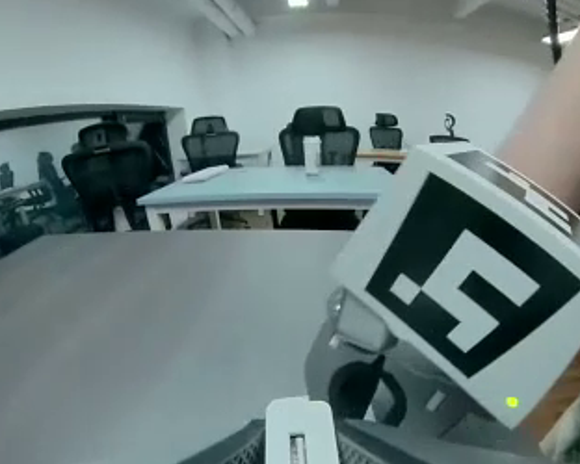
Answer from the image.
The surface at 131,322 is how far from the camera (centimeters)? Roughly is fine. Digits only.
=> 36
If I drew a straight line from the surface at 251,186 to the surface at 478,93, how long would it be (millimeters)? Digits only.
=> 4073
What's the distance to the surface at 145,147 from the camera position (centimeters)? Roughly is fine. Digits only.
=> 155
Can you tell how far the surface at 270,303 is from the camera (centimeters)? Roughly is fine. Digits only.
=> 40
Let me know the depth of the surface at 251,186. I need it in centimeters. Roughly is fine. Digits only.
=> 125
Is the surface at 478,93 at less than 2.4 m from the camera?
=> No.
